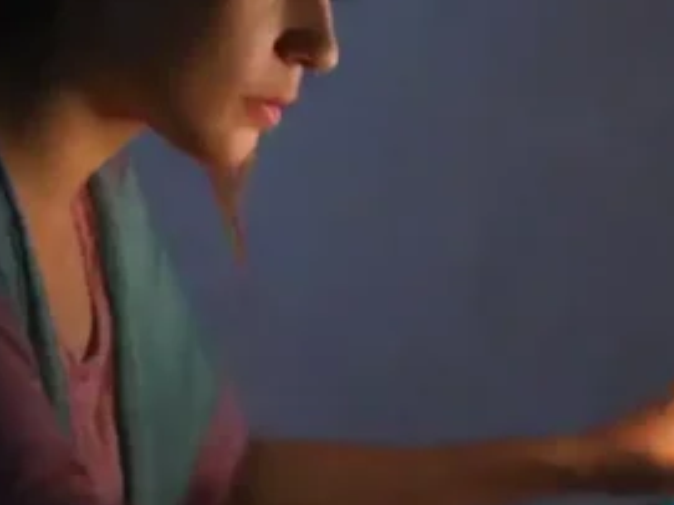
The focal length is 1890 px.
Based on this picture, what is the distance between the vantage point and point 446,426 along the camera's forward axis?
88.7 inches

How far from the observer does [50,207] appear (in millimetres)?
1211

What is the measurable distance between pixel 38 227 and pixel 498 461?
37 centimetres

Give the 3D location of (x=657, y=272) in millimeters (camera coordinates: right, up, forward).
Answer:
(388, -24, 2275)

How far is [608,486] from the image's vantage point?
4.33 ft

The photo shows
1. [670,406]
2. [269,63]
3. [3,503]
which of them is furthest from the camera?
[670,406]

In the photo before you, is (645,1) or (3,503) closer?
(3,503)

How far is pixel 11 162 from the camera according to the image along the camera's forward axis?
117cm

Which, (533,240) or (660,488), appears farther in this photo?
(533,240)

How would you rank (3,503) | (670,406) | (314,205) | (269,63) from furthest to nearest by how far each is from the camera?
(314,205)
(670,406)
(269,63)
(3,503)

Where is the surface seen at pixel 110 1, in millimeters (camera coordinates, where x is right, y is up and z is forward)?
(-135, 150, 1138)

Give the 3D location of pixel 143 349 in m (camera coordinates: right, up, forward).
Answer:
(-0.13, -0.07, 1.32)

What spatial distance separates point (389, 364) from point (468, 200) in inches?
8.5

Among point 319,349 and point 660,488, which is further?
point 319,349

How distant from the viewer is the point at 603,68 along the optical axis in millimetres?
2245

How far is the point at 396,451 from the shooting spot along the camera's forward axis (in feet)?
4.59

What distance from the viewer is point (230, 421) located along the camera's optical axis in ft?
4.67

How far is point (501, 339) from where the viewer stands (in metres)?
2.26

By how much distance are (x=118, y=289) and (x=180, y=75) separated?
224mm

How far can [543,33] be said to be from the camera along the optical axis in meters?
2.23

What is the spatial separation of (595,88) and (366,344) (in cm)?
41

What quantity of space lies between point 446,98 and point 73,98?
3.57ft

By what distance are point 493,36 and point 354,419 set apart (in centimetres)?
48
